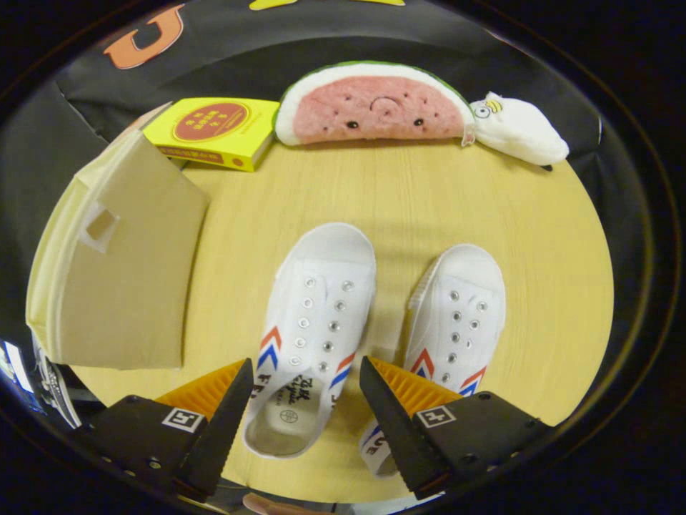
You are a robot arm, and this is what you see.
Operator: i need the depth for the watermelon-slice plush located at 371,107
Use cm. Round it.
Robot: 23 cm
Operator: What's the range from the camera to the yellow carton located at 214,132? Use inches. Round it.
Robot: 10 in
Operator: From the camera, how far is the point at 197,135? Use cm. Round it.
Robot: 26 cm
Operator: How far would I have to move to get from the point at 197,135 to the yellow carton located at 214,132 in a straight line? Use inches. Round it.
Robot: 1 in
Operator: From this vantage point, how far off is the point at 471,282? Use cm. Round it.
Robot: 16 cm
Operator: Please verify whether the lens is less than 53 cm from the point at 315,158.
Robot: yes
